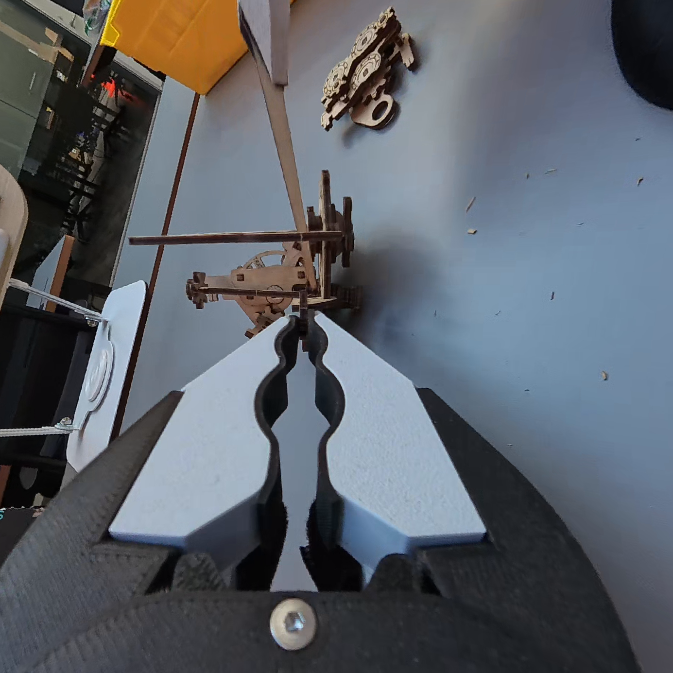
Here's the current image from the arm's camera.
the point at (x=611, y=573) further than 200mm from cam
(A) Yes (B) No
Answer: B
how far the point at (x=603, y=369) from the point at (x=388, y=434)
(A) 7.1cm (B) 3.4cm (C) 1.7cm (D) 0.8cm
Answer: A
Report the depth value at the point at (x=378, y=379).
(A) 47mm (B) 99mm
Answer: B
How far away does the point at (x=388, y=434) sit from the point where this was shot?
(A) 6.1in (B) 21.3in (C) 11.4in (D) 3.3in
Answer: D
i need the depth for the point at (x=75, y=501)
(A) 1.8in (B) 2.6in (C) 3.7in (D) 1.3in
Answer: B
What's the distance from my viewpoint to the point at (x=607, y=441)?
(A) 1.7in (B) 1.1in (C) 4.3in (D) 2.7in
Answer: C
